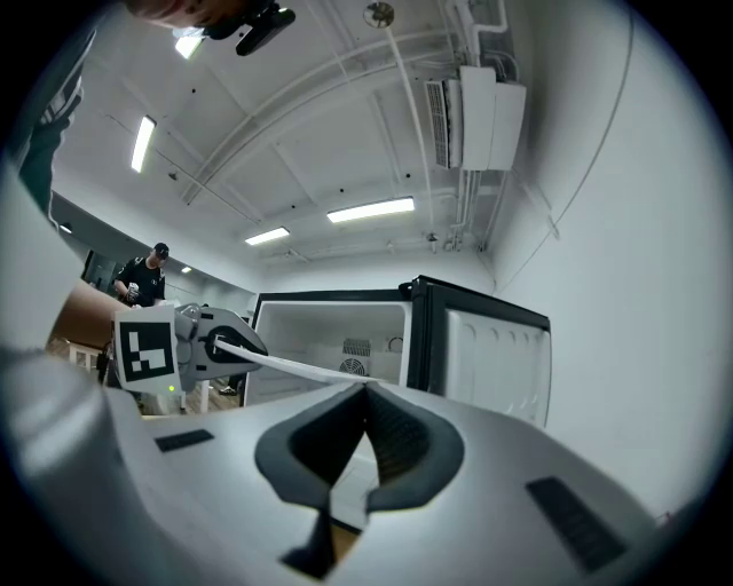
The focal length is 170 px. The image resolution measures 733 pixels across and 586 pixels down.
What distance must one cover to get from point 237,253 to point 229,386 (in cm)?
344.0

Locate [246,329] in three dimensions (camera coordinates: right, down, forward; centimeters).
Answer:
(-17.2, 5.5, 21.3)

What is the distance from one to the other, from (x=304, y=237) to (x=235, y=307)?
326.3cm

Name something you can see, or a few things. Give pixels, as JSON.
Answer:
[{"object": "shelf", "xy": [281, 364]}]

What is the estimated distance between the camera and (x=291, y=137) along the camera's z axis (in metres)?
1.754

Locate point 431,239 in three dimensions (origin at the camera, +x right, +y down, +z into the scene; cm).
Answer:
(103.9, -83.2, 266.9)

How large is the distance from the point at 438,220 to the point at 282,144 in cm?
269.4

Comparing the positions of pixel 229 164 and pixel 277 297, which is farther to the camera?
pixel 229 164

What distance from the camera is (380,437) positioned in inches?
3.31

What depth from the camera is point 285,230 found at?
277.3 cm

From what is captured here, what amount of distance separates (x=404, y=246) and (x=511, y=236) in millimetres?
1902

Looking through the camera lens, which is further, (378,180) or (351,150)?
(378,180)

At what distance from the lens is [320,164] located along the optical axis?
2163 mm

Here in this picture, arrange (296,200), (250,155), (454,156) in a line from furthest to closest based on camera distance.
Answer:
1. (296,200)
2. (250,155)
3. (454,156)

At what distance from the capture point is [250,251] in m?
4.345

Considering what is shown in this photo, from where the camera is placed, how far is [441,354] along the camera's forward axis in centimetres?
19.0

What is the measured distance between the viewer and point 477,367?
218 mm

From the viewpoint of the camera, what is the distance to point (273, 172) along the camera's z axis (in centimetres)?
227.6
